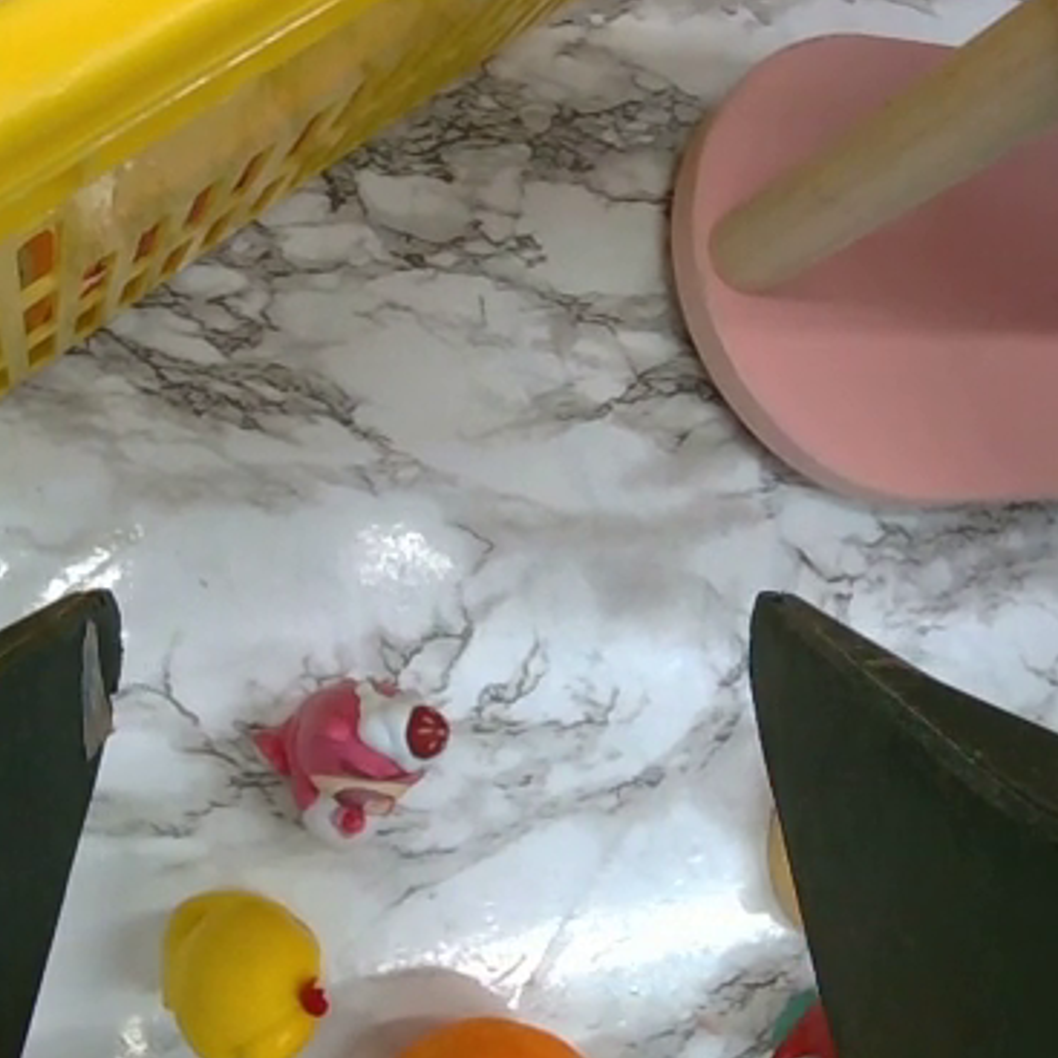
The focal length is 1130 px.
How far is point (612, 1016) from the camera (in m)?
0.358
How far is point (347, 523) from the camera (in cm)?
35.5
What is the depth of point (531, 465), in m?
0.380
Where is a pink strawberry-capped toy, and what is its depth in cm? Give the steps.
Location: (358, 745)
Edge pixels: (317, 693), (396, 800)
Apparent span = √((396 - 317)² + (800 - 693)²) = 133 px
True span ≈ 3.5 cm
Depth = focal length · true span / apparent span = 1130 · 3.5 / 133 = 29.7 cm
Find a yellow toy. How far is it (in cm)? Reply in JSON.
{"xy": [243, 967], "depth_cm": 27.6}
